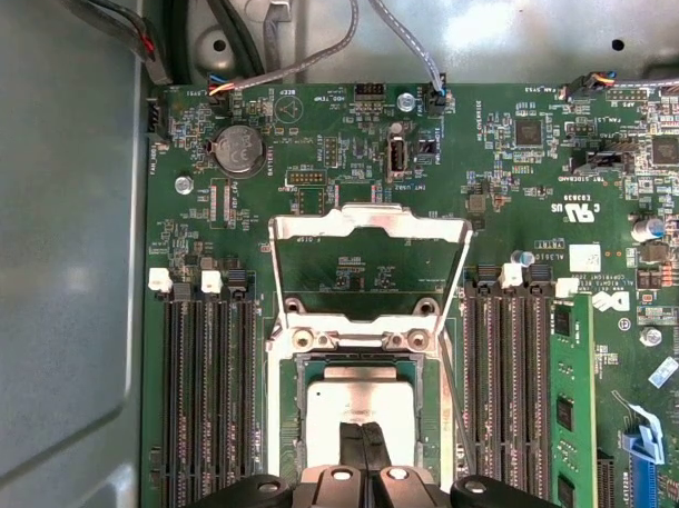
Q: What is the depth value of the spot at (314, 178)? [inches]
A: about 7.3in
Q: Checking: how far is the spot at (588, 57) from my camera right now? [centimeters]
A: about 20.2cm
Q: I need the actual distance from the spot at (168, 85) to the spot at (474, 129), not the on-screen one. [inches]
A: about 5.3in
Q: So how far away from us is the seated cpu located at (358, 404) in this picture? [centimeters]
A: about 17.2cm
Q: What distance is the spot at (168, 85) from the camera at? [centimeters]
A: about 19.1cm
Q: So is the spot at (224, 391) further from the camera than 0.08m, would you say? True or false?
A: true
